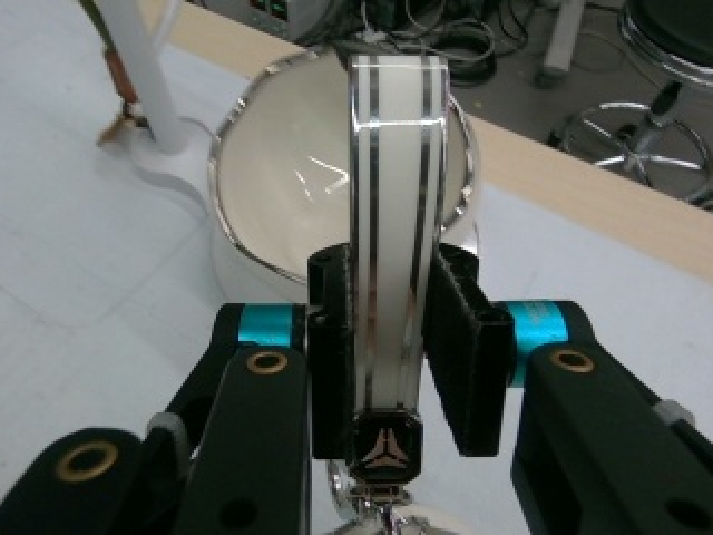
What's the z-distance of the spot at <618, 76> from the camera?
~1428 millimeters
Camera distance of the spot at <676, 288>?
~303 millimeters
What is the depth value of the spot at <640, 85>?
~1408 millimeters
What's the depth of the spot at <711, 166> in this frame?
~1050 millimeters
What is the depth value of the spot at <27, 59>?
~411 millimeters
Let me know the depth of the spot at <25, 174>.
~336 millimeters
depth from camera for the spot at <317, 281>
~95 millimeters
